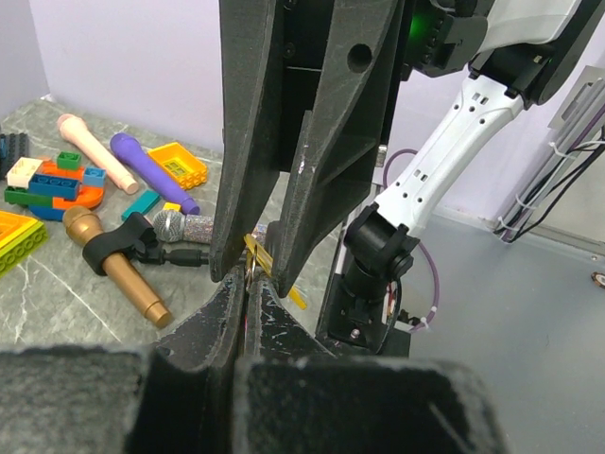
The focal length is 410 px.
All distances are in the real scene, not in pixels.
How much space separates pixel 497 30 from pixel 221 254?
328 mm

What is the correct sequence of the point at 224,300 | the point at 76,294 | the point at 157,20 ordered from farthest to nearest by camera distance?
1. the point at 157,20
2. the point at 76,294
3. the point at 224,300

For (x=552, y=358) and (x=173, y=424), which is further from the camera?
(x=552, y=358)

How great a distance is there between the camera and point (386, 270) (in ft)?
1.73

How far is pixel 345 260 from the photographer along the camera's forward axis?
0.66 m

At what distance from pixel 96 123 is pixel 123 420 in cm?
91.1

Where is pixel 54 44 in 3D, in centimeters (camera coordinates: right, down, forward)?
(-50.9, -37.4, 79.1)

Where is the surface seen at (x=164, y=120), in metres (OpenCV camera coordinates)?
(-0.296, -0.227, 0.848)

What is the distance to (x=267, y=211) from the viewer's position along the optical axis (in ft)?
2.36

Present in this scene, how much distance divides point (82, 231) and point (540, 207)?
2.498 ft

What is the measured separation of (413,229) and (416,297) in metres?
0.18

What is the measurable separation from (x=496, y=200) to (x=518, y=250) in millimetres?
99

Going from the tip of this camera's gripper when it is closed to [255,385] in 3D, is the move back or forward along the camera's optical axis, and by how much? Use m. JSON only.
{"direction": "back", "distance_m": 0.115}

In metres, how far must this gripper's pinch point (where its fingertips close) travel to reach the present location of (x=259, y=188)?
0.03

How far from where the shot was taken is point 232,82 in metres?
0.14

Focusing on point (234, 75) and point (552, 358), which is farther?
point (552, 358)

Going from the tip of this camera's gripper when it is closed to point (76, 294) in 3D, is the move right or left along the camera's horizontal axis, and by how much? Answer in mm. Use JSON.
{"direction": "left", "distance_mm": 282}

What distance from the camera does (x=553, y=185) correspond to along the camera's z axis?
0.72 metres

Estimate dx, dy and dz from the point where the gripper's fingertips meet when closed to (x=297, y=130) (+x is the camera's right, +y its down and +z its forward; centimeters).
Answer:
(1.6, -6.1, 3.4)

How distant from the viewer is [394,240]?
50.5 cm

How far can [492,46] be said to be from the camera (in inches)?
13.97

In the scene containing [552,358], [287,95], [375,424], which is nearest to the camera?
[375,424]

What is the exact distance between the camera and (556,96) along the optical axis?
68.2 centimetres

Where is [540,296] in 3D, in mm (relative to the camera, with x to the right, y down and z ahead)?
(392, 116, 707)

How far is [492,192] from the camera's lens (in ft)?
2.62

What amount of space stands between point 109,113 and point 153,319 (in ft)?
1.90
